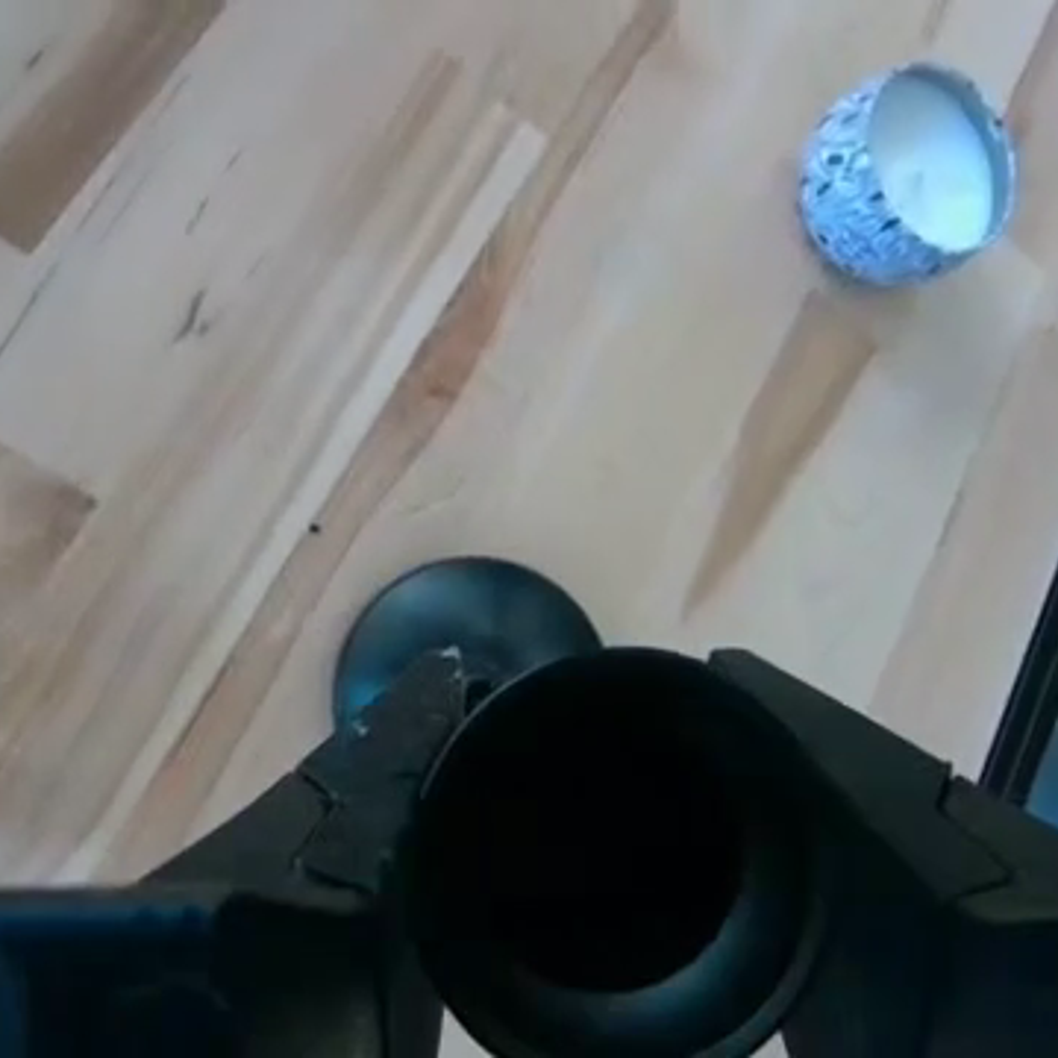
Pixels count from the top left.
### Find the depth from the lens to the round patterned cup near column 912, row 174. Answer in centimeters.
29.1

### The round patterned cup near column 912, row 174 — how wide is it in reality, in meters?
0.070

